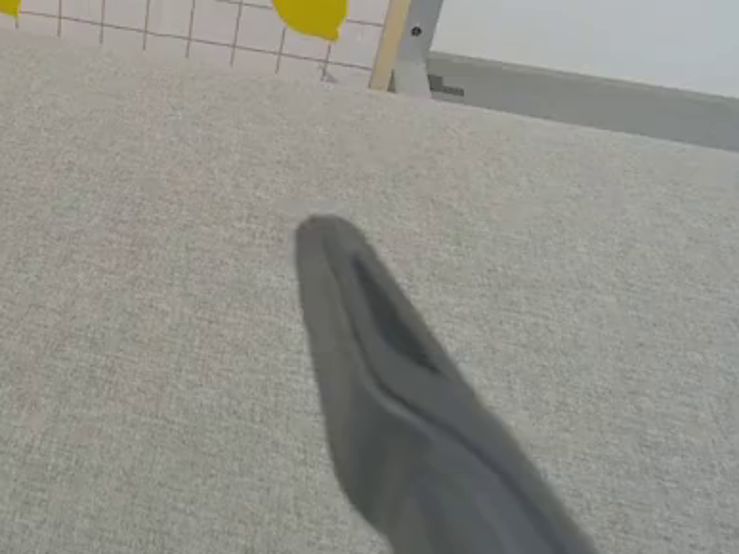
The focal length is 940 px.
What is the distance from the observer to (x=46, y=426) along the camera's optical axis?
0.277 metres

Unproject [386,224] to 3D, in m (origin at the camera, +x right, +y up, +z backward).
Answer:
(0.007, 0.021, -0.395)

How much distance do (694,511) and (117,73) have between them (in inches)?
11.71

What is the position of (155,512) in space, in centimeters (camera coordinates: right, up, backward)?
(-5.8, -6.6, -26.7)

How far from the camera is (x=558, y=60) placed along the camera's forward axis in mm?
1220

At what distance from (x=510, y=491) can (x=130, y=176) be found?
1.059 ft

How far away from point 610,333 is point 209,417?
154 mm

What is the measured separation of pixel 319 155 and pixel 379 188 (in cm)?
3.1

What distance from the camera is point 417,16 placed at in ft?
3.713

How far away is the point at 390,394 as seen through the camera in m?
0.089

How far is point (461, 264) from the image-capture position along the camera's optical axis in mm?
386

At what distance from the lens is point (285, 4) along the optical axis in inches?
38.31

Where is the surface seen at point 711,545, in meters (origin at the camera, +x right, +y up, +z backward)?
(0.091, -0.073, -0.313)

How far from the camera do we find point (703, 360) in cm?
37.9

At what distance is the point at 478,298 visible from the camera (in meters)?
0.373

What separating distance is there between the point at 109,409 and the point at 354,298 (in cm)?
20.8

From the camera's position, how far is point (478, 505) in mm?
79
